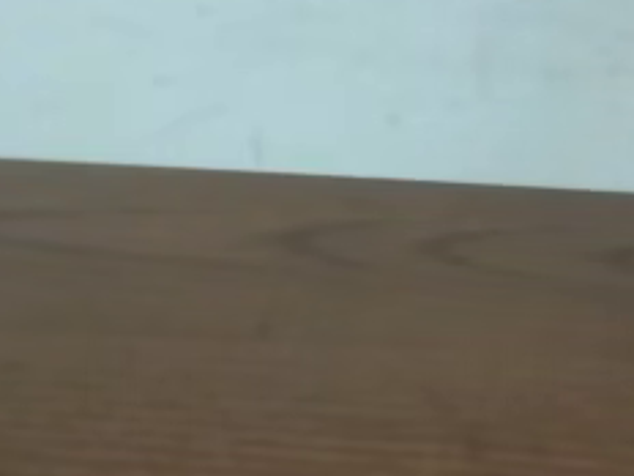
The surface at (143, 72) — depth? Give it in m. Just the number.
0.605
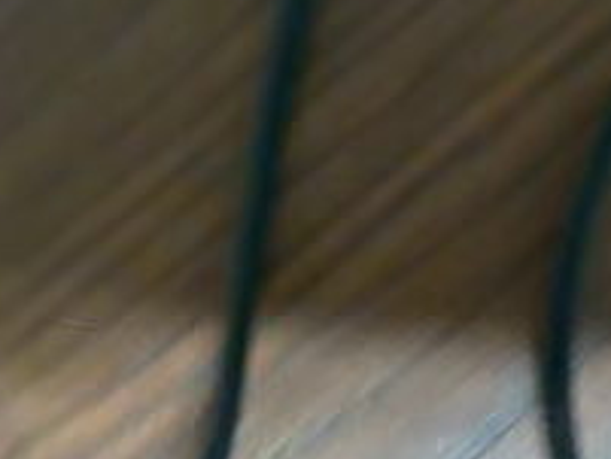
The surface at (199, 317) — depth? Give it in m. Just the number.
0.158
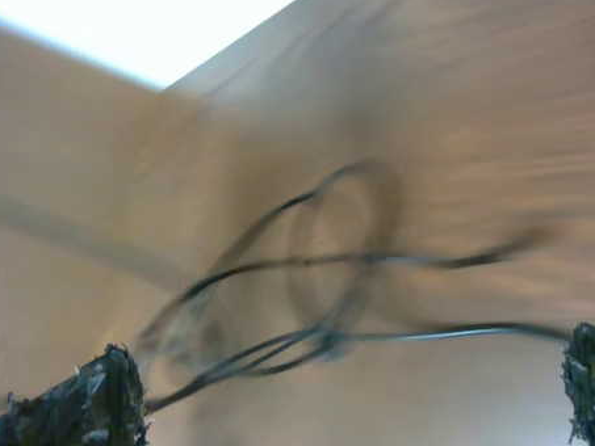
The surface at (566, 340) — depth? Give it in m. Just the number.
0.217
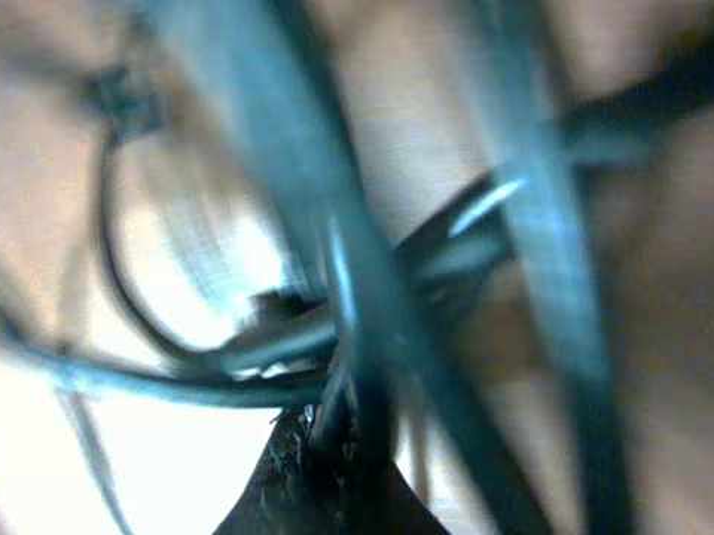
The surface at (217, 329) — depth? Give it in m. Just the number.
0.143
